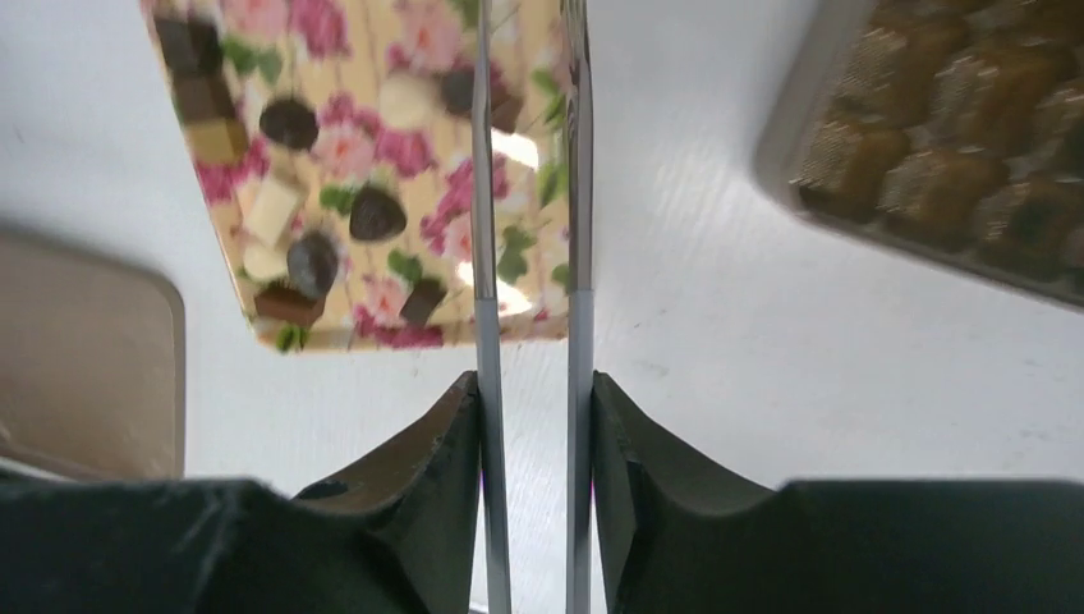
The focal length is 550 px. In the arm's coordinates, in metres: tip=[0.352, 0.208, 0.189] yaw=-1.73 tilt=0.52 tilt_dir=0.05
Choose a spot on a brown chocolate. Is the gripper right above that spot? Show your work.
Brown chocolate: at (284, 306)
Spot straight below the gripper: (576, 234)
Gap right in the picture ≈ -0.170 m
Gap up in the picture ≈ -0.041 m
Picture right, in the arm's axes = (cos(yaw), sin(yaw)) = (cos(-1.73), sin(-1.73)) = (-0.159, -0.987)
Picture up, in the arm's axes = (-sin(yaw), cos(yaw)) = (0.987, -0.159)
Move = gap right × picture right + gap up × picture up = -0.170 × (-0.159, -0.987) + (-0.041) × (0.987, -0.159) = (-0.013, 0.174) m
Goal = tip + move = (0.352, 0.208) + (-0.013, 0.174) = (0.339, 0.382) m
Length of the move = √((-0.013)² + 0.174²) = 0.174 m
Lined up (within 0.02 m)? 0.174 ≥ 0.02, so no
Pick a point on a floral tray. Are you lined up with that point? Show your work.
Floral tray: at (321, 50)
Spot straight below the gripper: (576, 234)
Gap right in the picture ≈ -0.133 m
Gap up in the picture ≈ 0.095 m
Picture right, in the arm's axes = (cos(yaw), sin(yaw)) = (cos(-1.73), sin(-1.73)) = (-0.159, -0.987)
Picture up, in the arm's axes = (-sin(yaw), cos(yaw)) = (0.987, -0.159)
Move = gap right × picture right + gap up × picture up = -0.133 × (-0.159, -0.987) + 0.095 × (0.987, -0.159) = (0.115, 0.116) m
Goal = tip + move = (0.352, 0.208) + (0.115, 0.116) = (0.467, 0.324) m
Length of the move = √(0.115² + 0.116²) = 0.163 m
Lined up (within 0.02 m)? 0.163 ≥ 0.02, so no
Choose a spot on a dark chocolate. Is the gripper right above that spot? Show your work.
Dark chocolate: at (309, 256)
Spot straight below the gripper: (576, 234)
Gap right in the picture ≈ -0.147 m
Gap up in the picture ≈ -0.010 m
Picture right, in the arm's axes = (cos(yaw), sin(yaw)) = (cos(-1.73), sin(-1.73)) = (-0.159, -0.987)
Picture up, in the arm's axes = (-sin(yaw), cos(yaw)) = (0.987, -0.159)
Move = gap right × picture right + gap up × picture up = -0.147 × (-0.159, -0.987) + (-0.010) × (0.987, -0.159) = (0.014, 0.147) m
Goal = tip + move = (0.352, 0.208) + (0.014, 0.147) = (0.366, 0.355) m
Length of the move = √(0.014² + 0.147²) = 0.148 m
Lined up (within 0.02 m)? 0.148 ≥ 0.02, so no
